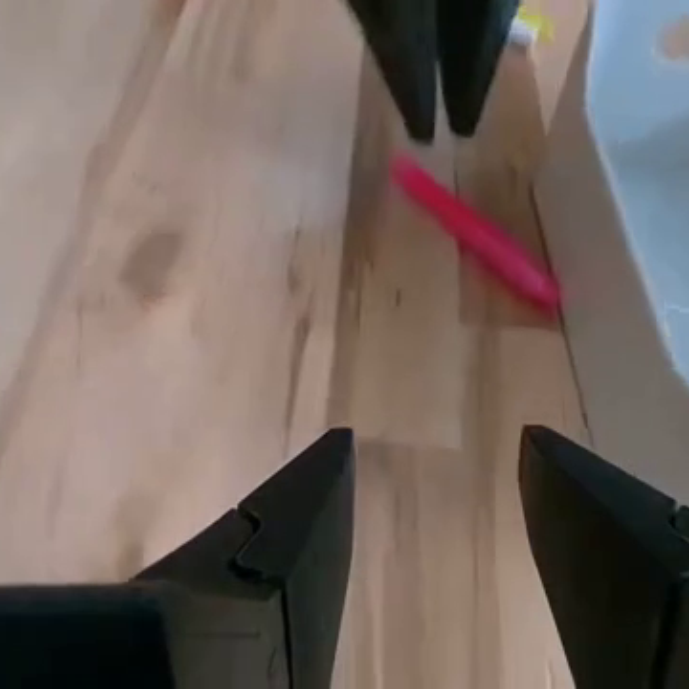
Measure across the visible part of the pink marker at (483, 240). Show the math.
Physical size ≈ 9.0 cm
Endpoints: (390, 164), (558, 301)
Apparent size = sqrt((558 - 390)^2 + (301 - 164)^2) = 217 px
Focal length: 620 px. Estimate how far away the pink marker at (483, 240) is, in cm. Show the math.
Distance from the camera = focal length * physical size / apparent size = 620 * 9.0 / 217 = 25.7 cm
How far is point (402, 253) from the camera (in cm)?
23.5
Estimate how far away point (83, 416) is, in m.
0.18
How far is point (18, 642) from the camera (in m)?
0.04
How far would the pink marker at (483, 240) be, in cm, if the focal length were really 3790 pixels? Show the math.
Distance from the camera = focal length * physical size / apparent size = 3790 * 9.0 / 217 = 157.2 cm
